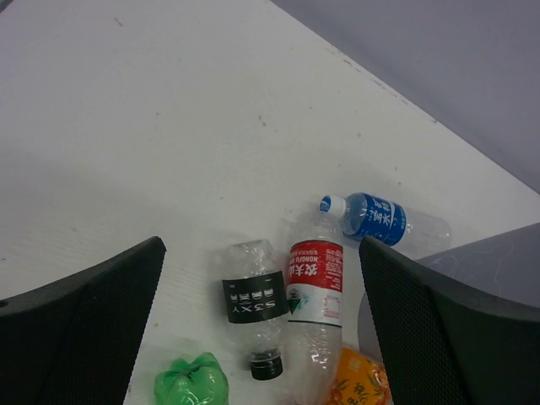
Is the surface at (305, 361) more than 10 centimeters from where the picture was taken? Yep
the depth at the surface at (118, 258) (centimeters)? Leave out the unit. 11.6
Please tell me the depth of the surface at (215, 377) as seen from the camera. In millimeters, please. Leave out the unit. 273
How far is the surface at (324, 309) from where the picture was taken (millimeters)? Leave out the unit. 337
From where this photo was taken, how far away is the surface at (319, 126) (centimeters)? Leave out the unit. 50.6
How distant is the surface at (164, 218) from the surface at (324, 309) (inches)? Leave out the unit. 7.6
